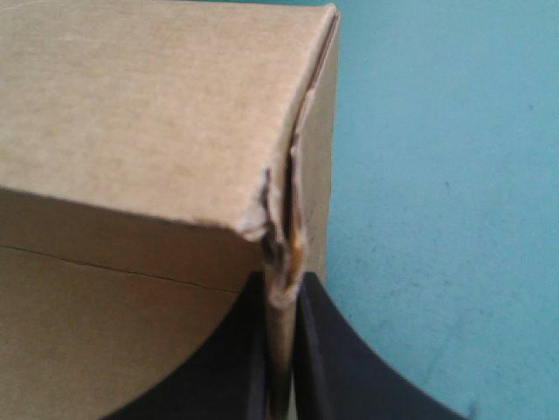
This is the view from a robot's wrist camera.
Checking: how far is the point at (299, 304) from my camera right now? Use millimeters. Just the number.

99

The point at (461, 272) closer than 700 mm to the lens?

yes

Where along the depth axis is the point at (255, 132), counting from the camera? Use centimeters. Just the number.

9.5

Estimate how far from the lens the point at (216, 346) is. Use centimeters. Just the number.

8.1

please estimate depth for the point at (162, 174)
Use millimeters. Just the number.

87

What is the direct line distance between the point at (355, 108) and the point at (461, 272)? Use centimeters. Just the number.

14.1

